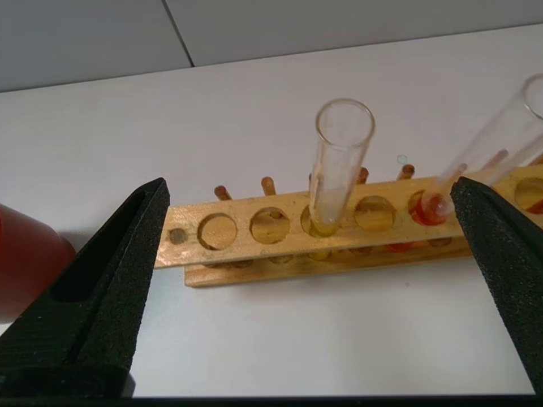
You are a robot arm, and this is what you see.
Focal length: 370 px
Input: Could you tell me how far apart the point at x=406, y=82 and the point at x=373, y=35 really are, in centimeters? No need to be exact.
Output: 6 cm
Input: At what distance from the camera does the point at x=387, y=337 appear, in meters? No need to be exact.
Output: 0.26 m
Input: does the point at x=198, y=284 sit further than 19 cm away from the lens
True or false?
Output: True
